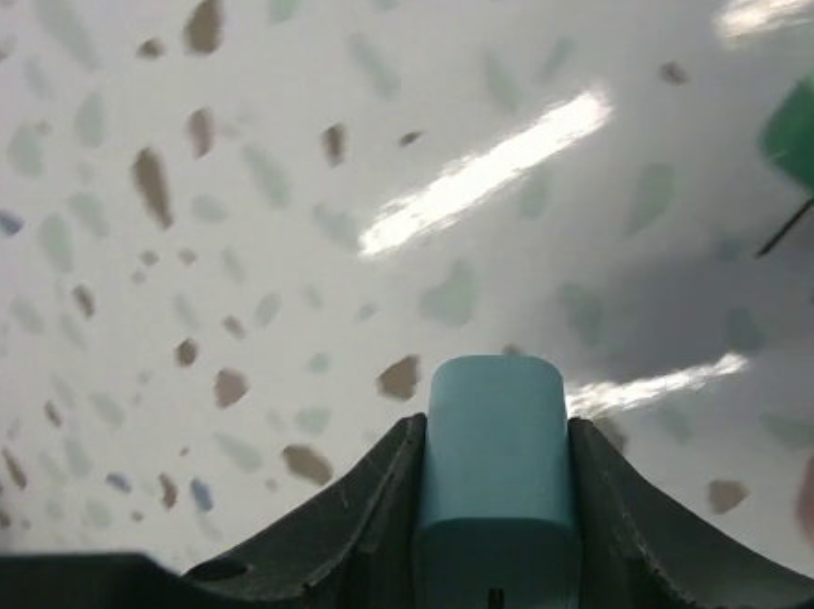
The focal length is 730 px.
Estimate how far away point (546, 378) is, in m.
0.142
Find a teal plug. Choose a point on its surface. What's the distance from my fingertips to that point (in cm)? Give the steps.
Where the fingertips would meet: at (497, 437), depth ≈ 14.9 cm
Teal plug: at (496, 545), depth ≈ 11.4 cm
Ahead = object depth - fingertip depth = 11.4 - 14.9 = -3.5 cm
Right of the fingertips ≈ 0.0 cm
Down from the fingertips ≈ 1.3 cm
Total distance = sqrt(ahead^2 + right^2 + down^2) = sqrt((-3.5)^2 + 0.0^2 + 1.3^2) = 3.7 cm
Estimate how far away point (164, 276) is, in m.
0.240
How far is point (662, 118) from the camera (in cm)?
14.4
